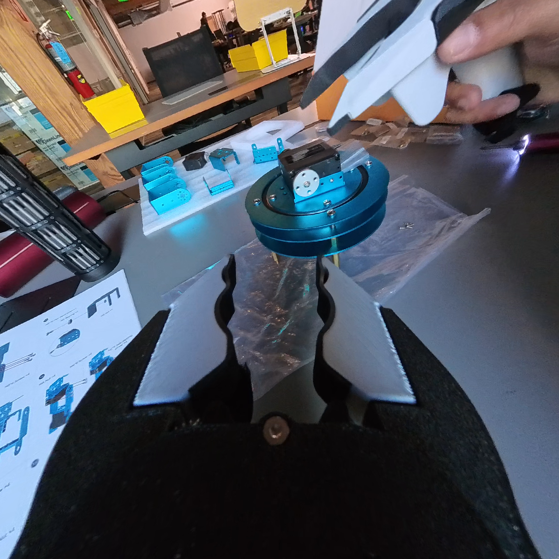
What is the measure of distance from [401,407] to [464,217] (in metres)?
0.25

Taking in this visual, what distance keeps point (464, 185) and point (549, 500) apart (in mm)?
270

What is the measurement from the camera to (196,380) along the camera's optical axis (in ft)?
0.22

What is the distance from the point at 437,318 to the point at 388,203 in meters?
0.15

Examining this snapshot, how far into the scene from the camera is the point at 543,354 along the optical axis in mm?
145

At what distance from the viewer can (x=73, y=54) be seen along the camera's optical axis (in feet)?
11.44

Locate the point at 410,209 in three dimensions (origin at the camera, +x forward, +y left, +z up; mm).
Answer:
(259, -144, 78)

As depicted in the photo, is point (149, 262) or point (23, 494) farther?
point (149, 262)

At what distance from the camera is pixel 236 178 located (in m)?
0.42

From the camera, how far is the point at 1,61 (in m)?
1.56

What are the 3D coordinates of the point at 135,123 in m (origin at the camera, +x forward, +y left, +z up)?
(1.111, 0.681, 0.741)

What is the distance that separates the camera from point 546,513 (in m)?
0.11

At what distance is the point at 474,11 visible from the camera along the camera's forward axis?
0.420ft

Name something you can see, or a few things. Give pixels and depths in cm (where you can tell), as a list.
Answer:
- black servo (308, 163): 17.2 cm
- clear plastic bag (272, 317)

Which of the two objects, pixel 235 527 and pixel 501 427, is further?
pixel 501 427

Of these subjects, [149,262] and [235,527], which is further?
[149,262]

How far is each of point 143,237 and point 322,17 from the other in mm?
472

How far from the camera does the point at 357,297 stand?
98mm
